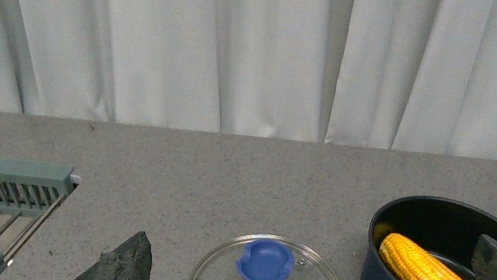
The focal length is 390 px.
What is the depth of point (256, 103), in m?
0.701
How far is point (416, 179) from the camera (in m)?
0.647
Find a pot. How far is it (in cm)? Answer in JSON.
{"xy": [447, 227], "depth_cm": 46.2}
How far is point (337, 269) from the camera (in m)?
0.467
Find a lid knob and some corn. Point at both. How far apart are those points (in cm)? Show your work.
Lid knob: at (266, 262), depth ≈ 40.8 cm
Corn: at (419, 270), depth ≈ 38.7 cm
Offset across the image ≈ 15.4 cm
Depth offset = 40.8 − 38.7 = 2.1 cm
Distance = √(offset across the image² + depth offset²) = √(15.4² + 2.1²) = 15.5 cm
